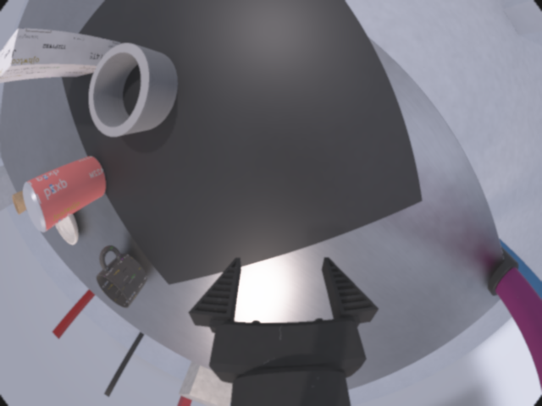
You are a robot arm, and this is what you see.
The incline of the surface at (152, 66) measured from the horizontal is 90 deg.
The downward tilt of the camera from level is 65 deg.
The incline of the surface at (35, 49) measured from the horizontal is 90 deg.
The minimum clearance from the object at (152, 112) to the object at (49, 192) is 3.2 inches.
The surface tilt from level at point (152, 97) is 90 deg.
